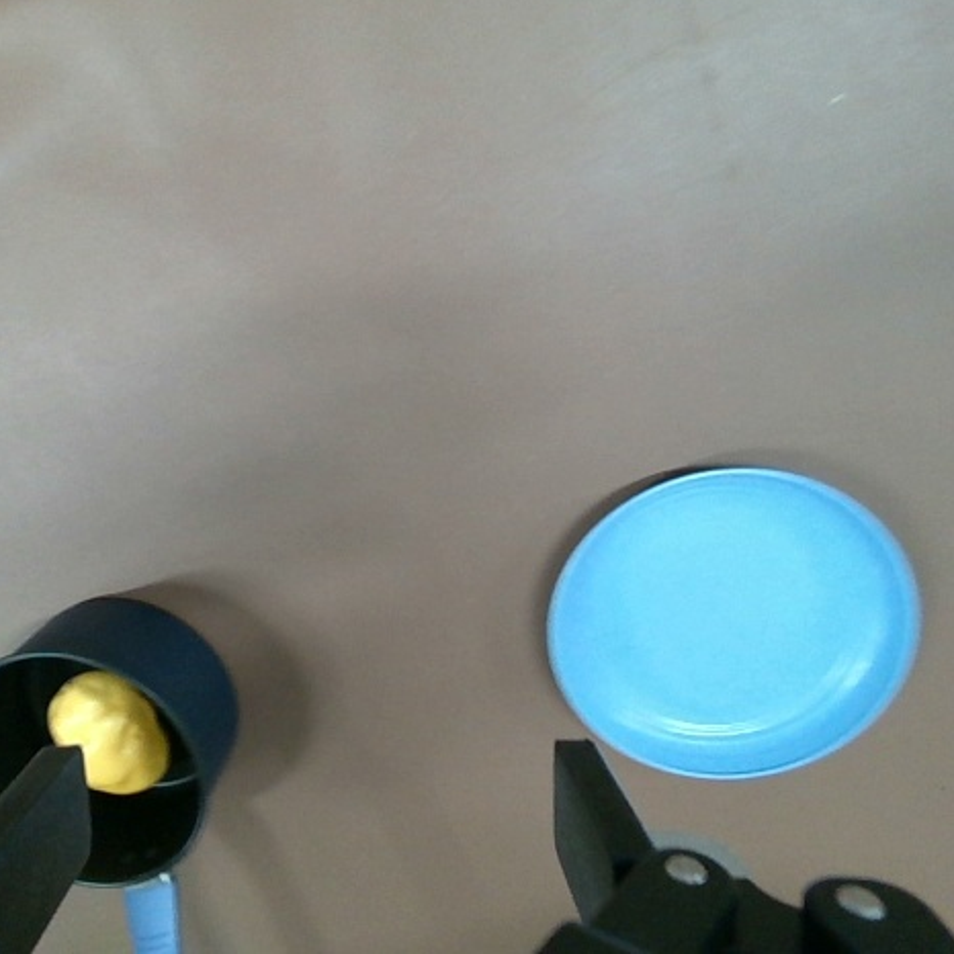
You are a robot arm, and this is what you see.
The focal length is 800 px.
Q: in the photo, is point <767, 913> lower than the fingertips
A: Yes.
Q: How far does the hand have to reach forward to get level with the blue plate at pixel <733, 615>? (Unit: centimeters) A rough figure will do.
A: About 29 centimeters along the axis.
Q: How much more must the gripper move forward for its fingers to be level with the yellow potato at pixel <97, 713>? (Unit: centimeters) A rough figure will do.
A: Something like 33 centimeters.
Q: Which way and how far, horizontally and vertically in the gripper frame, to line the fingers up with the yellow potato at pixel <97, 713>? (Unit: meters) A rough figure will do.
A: The gripper should go 0.16 meters left and 0.14 meters down.
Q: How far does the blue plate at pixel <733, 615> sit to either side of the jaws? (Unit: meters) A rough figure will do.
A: Close to 0.23 meters right.
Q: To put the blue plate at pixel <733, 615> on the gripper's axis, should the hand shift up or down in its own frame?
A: For pointing at the blue plate at pixel <733, 615>, the required vertical shift in the end effector's frame is down.
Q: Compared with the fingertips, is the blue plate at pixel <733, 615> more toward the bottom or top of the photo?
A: The blue plate at pixel <733, 615> is nearer the top of the photo than the fingertips.
